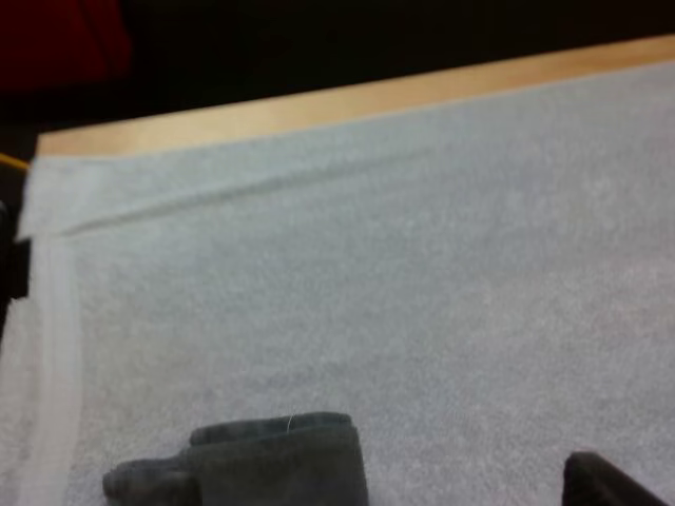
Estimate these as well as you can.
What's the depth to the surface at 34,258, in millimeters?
Estimated at 543 mm.

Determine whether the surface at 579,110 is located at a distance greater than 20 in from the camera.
Yes.

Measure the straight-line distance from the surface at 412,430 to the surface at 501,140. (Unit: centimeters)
Just about 29.0 cm.

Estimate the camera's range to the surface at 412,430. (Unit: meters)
Its depth is about 0.438 m.

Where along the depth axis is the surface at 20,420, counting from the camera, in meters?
Approximately 0.457 m.

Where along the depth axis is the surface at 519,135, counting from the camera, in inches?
Around 23.3 in.

